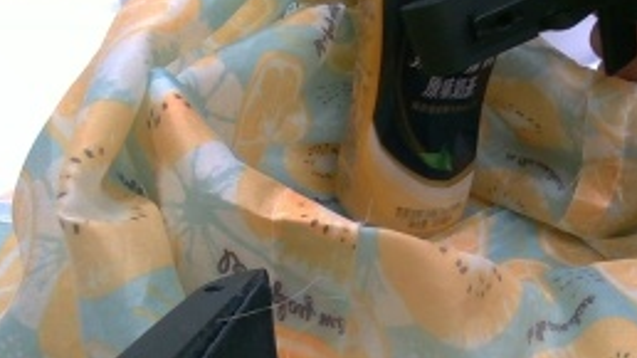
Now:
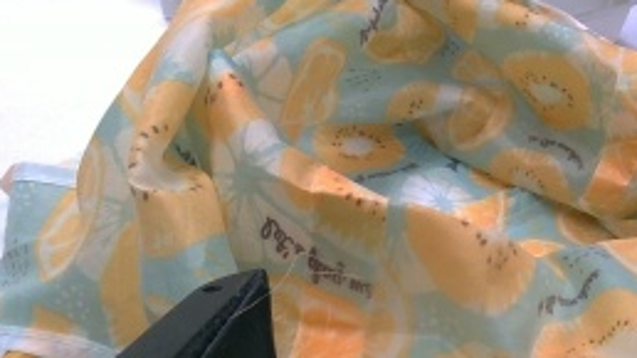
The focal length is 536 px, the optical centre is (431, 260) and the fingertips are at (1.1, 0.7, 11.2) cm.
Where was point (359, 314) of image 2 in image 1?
[330, 352]
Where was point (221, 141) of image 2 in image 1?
[169, 167]
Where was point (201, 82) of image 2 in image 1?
[141, 102]
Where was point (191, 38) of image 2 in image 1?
[128, 54]
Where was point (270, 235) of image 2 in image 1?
[228, 269]
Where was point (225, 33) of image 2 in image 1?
[167, 49]
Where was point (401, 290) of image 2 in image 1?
[375, 323]
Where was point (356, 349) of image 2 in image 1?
out of view
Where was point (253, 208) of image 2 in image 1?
[207, 240]
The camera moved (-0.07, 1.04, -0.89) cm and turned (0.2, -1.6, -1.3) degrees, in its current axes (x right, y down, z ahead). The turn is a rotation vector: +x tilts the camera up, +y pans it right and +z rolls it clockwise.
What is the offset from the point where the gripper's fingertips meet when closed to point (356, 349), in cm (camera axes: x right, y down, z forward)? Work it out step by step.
Match in image 1: out of view, so can't triangulate
Depth by eye ≈ 12.5 cm
Right of the camera = (x − centre x) × depth / focal length = (356 − 431) × 12.5 / 536 = -1.7 cm
Down from the camera = (y − centre y) × depth / focal length = (349 − 260) × 12.5 / 536 = 2.1 cm
From the fingertips = (right, down, depth) − fingertips = (-1.7, 2.1, 12.5) − (1.1, 0.7, 11.2) = (-2.8, 1.4, 1.3) cm
Would closing now pinch that exact spot? maybe
